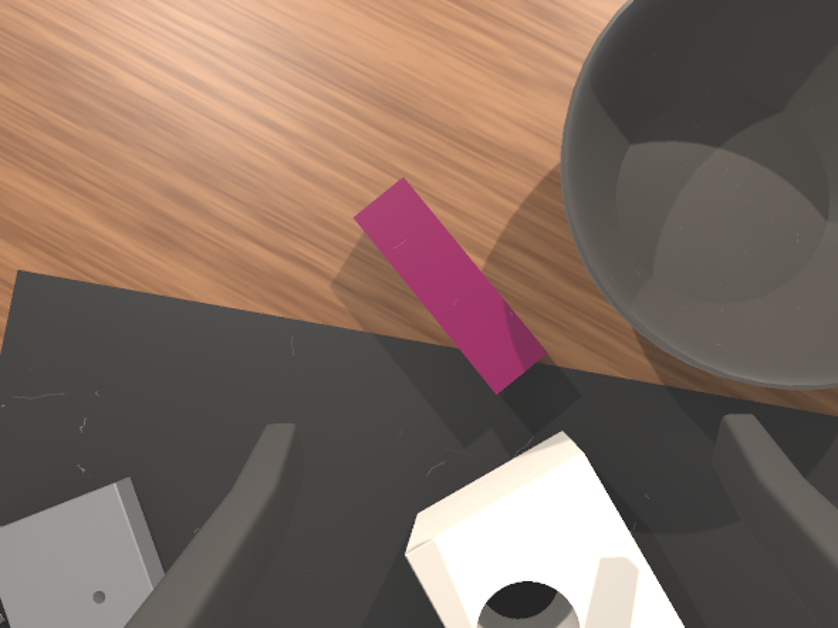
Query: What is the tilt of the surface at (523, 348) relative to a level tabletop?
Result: approximately 0°
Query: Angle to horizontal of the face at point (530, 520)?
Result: approximately 0°
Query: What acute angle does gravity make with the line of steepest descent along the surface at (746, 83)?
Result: approximately 45°
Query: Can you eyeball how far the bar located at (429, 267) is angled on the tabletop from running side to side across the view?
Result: approximately 51°
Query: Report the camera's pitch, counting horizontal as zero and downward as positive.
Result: approximately 85°
